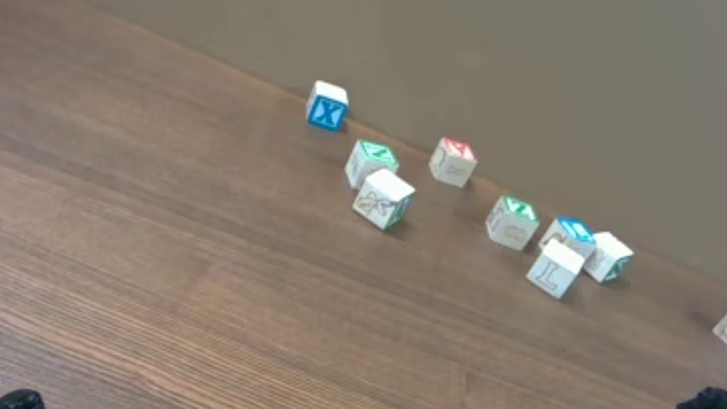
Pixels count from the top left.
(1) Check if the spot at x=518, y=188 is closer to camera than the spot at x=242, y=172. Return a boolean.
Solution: False
